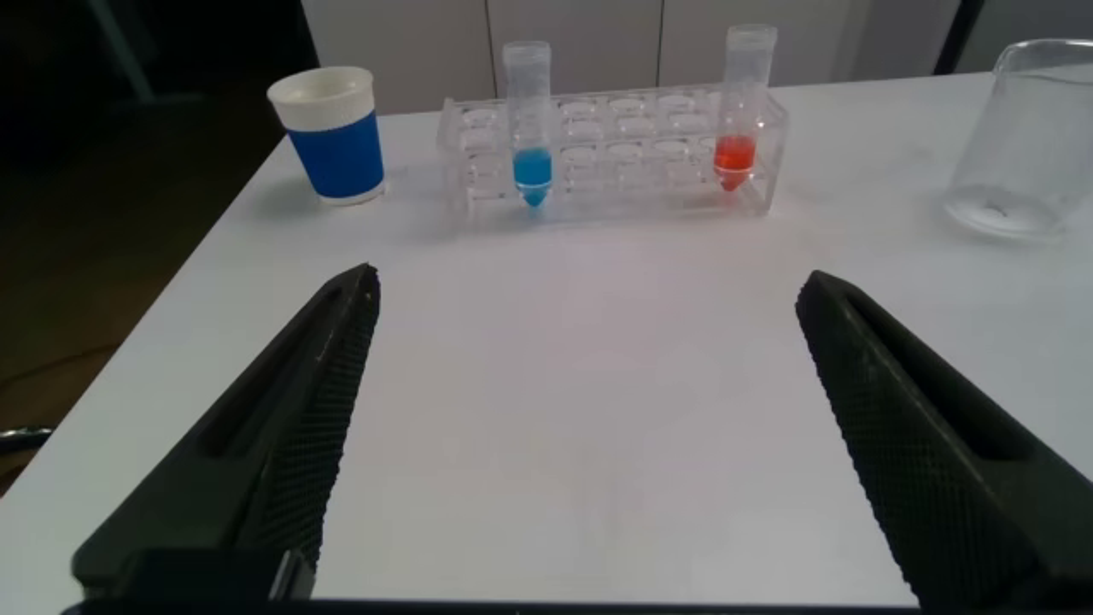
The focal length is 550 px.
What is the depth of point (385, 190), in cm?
47.5
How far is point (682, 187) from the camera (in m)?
0.41
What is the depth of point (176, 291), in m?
0.38
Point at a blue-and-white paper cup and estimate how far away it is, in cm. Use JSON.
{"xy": [325, 101], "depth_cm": 39.4}
